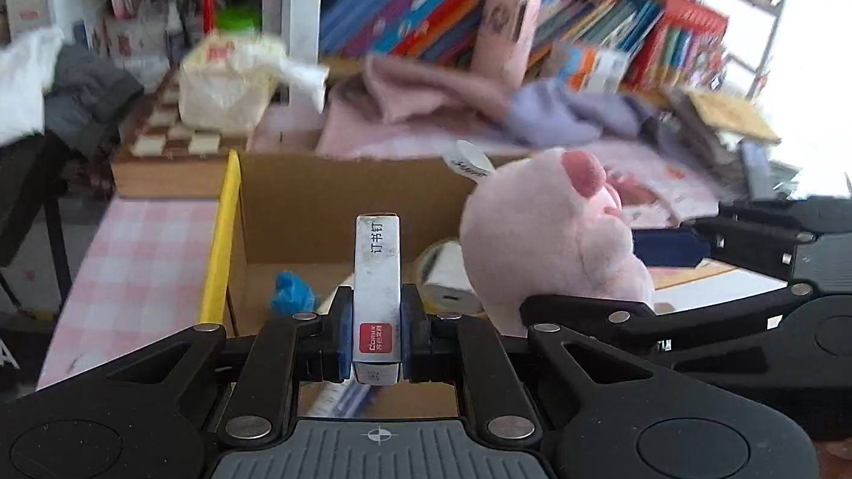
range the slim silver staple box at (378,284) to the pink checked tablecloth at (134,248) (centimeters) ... 33
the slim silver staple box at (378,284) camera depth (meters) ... 0.13
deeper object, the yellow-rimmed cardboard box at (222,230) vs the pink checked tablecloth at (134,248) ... pink checked tablecloth
